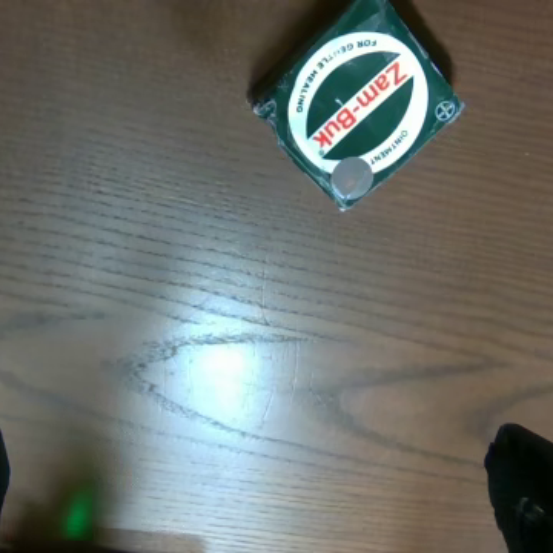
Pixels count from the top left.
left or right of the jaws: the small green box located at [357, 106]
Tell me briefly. Going by the photo, right.
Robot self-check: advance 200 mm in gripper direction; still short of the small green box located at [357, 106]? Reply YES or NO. NO
